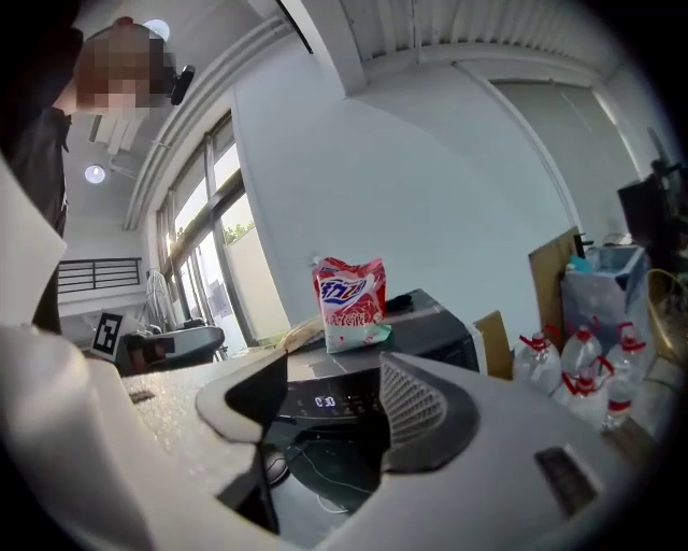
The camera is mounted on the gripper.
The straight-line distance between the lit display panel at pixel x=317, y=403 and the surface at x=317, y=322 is 27.1 cm.
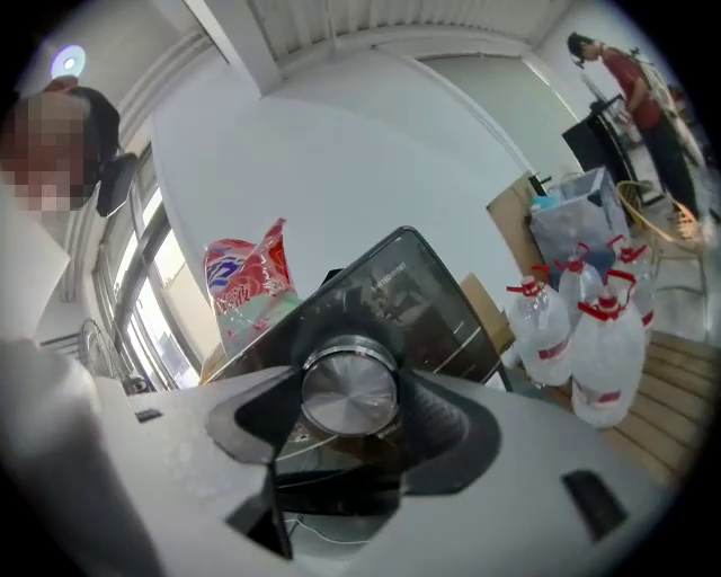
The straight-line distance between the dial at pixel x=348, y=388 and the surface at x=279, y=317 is 14.7 cm.
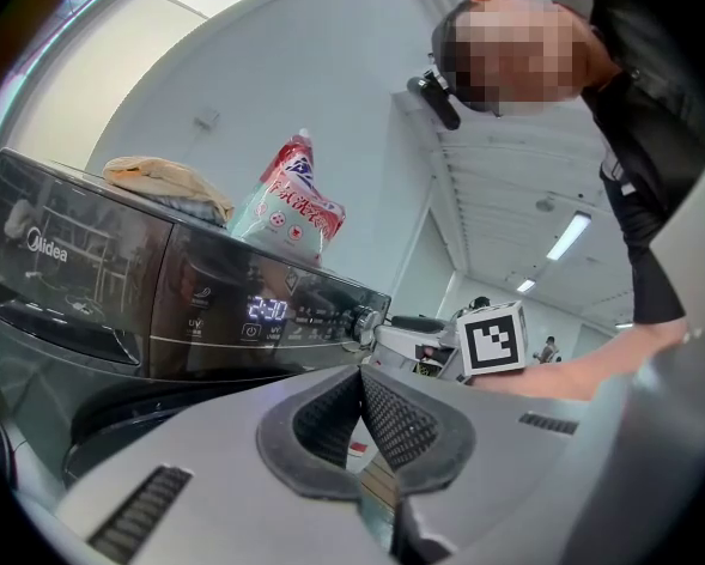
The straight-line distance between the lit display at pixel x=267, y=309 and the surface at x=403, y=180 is 177.7 cm.
